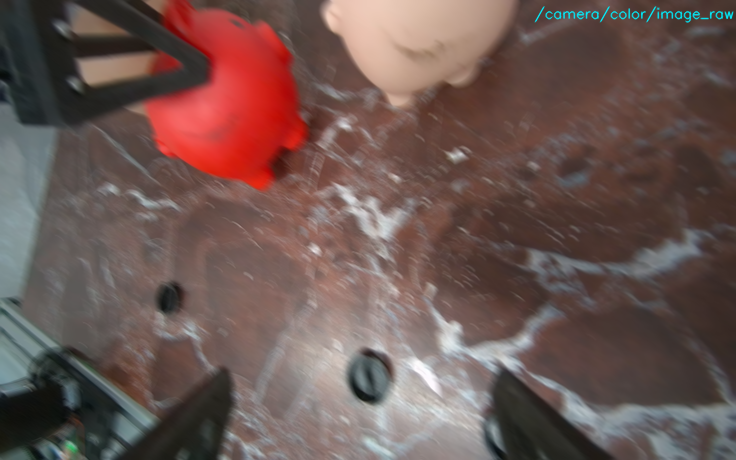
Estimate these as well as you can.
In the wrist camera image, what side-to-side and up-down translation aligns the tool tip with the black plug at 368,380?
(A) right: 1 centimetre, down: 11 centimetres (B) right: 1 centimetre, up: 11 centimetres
(A) right: 1 centimetre, down: 11 centimetres
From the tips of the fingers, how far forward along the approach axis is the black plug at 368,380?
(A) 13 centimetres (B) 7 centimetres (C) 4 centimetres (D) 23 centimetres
(B) 7 centimetres
